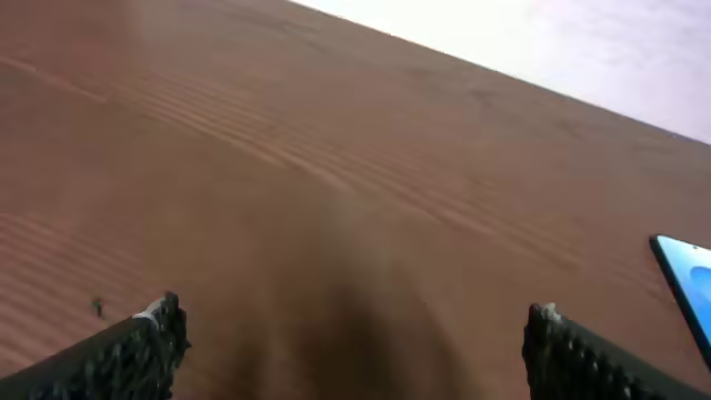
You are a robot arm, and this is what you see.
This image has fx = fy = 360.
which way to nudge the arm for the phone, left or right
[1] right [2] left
1
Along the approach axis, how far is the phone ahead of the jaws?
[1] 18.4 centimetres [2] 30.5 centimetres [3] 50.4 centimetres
1
